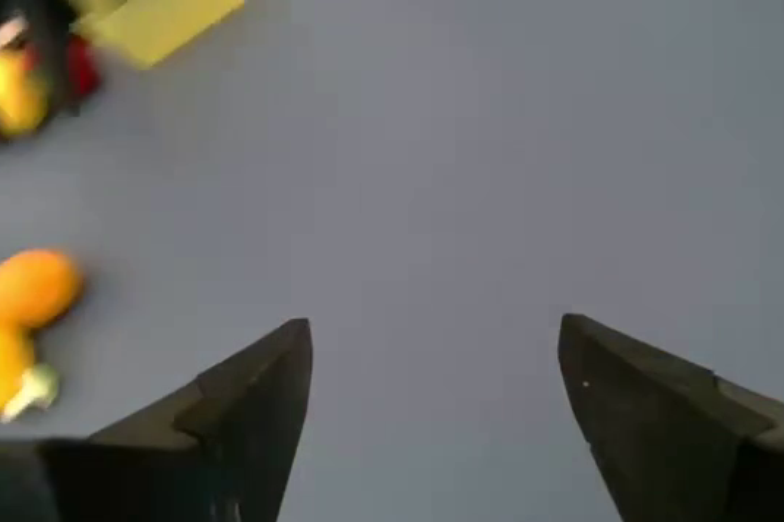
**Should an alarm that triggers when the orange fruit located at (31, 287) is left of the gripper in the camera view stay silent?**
no

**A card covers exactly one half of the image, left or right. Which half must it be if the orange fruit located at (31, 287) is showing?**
right

